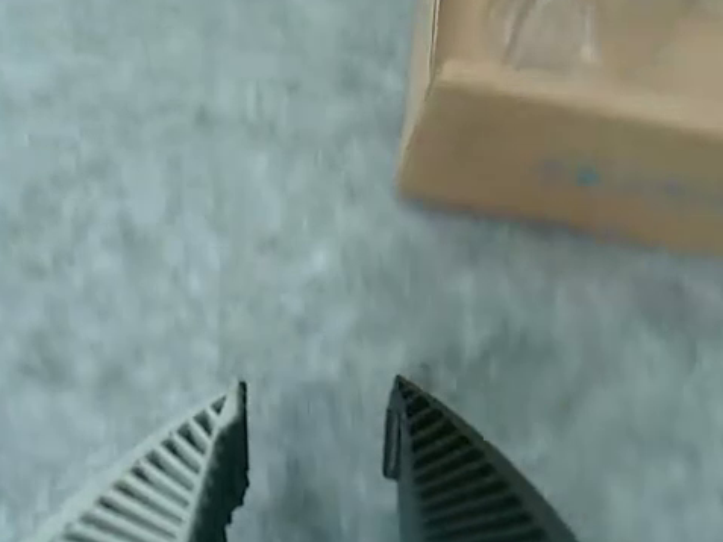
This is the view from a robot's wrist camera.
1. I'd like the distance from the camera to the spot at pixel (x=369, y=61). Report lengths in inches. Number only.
8.6
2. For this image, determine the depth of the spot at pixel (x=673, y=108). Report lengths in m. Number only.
0.157
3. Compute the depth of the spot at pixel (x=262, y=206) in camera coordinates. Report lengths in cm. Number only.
19.1
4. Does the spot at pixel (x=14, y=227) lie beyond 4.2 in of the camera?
yes
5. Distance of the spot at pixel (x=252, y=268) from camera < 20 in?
yes
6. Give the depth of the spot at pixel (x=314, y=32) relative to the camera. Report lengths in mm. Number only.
221
